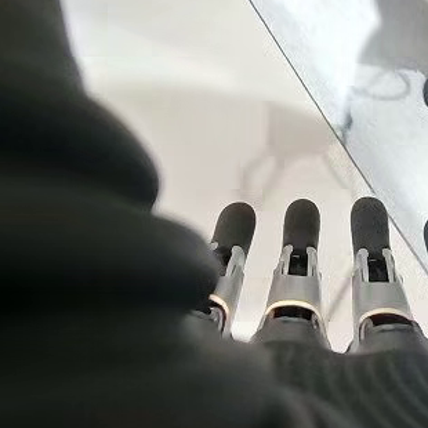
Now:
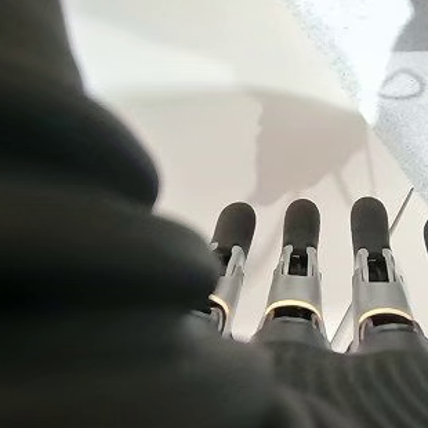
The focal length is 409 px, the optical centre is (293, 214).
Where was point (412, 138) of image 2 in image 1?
[385, 161]
